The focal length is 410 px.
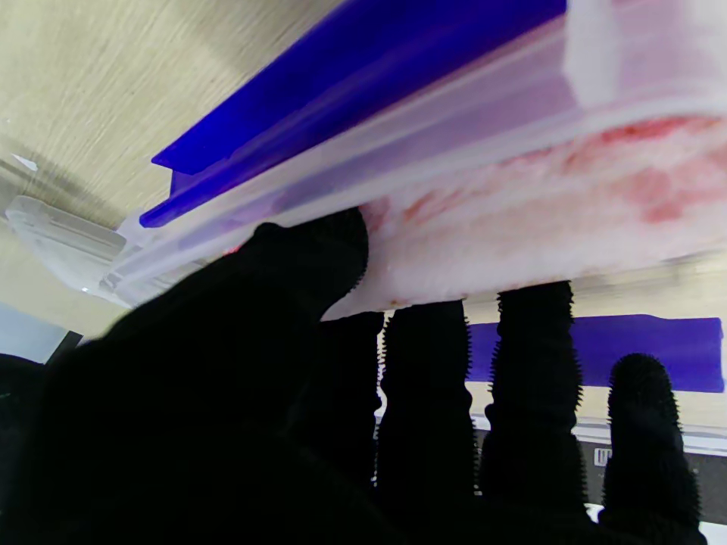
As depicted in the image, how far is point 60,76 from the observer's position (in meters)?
0.168

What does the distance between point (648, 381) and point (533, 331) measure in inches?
1.38

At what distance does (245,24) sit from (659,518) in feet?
0.567

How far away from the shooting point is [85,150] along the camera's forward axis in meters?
0.209

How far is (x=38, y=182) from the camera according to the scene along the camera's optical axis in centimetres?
25.4

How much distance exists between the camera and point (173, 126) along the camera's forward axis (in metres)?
0.174

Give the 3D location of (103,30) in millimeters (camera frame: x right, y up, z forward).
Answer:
(-86, 80, 143)

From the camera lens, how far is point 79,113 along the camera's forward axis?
0.184 meters

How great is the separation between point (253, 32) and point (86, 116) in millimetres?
105

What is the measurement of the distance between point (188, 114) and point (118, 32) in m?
0.033

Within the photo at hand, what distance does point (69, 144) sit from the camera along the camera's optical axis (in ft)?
0.686

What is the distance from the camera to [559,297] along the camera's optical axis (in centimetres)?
11.7

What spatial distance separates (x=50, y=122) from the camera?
0.197 metres

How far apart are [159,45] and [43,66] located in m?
0.061

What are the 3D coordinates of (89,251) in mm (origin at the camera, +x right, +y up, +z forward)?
(-179, 14, 283)

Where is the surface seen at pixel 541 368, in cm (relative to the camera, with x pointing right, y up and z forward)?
(4.9, -2.6, 11.0)

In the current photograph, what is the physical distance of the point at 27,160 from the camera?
0.772 feet
